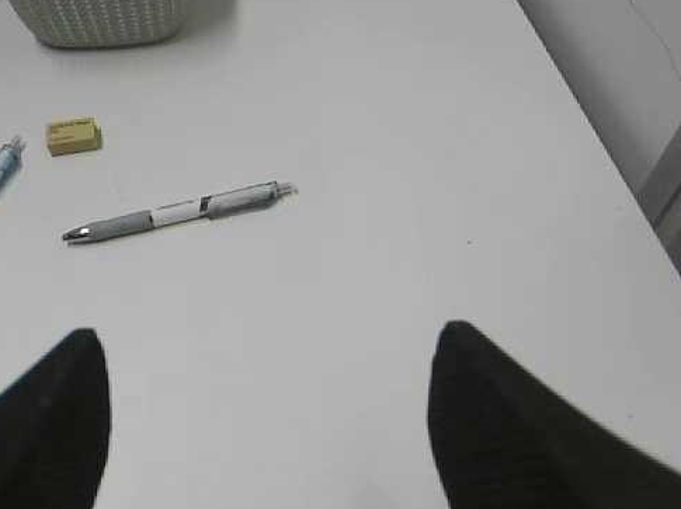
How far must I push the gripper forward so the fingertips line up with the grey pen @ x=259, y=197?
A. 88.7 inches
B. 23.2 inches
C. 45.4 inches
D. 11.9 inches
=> D
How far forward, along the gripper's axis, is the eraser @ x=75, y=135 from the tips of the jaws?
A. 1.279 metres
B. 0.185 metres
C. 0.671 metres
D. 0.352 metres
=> D
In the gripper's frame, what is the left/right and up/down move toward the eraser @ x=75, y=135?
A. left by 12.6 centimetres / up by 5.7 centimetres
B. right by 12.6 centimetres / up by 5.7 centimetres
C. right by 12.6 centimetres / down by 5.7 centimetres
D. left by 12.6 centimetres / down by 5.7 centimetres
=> D
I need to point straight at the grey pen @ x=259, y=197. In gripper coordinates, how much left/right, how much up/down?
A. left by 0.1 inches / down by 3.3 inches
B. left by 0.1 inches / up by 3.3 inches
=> A
